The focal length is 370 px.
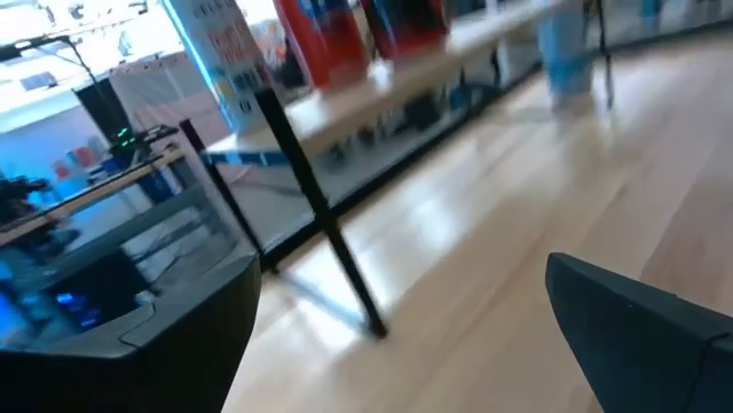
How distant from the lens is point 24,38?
3.089 metres

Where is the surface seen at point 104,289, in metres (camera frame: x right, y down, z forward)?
(-1.714, 0.519, 2.383)

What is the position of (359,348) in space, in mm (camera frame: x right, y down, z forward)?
(-7, 98, 262)

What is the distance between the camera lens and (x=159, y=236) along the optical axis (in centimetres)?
290.5

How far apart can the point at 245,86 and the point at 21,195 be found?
310.2 cm

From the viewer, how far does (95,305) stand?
236.3cm

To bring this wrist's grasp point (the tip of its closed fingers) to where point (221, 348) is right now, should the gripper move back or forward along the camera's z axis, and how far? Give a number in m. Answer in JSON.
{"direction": "back", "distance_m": 0.025}

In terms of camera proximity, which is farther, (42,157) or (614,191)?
(42,157)

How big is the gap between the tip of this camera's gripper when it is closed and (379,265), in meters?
0.237

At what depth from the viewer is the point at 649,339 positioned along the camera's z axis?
0.233 feet

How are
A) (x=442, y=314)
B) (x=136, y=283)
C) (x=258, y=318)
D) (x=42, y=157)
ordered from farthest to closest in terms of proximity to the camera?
(x=42, y=157), (x=136, y=283), (x=258, y=318), (x=442, y=314)

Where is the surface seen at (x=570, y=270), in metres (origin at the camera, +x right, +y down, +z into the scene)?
(0.051, 0.015, 0.094)

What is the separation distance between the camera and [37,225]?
236.5cm

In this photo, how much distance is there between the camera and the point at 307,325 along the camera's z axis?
1.013 feet

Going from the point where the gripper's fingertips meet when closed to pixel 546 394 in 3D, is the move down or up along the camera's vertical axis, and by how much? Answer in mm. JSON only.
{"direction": "down", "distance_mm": 73}

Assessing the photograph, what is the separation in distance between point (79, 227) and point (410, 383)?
342.1cm

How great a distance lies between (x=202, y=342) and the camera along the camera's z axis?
7.6 cm

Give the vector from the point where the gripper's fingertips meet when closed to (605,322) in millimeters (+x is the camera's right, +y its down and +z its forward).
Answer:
(43, 6, -27)

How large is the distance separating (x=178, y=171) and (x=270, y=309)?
9.732 feet

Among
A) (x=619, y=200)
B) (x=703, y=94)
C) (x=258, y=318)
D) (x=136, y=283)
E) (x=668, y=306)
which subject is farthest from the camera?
(x=136, y=283)

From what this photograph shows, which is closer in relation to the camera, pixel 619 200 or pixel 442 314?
pixel 442 314

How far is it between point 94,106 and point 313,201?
3969 millimetres

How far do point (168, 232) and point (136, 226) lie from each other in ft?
1.135

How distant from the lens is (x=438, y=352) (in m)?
0.232

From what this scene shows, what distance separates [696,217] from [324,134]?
0.253 meters

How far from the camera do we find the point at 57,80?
3.168 m

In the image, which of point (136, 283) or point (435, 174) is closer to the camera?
point (435, 174)
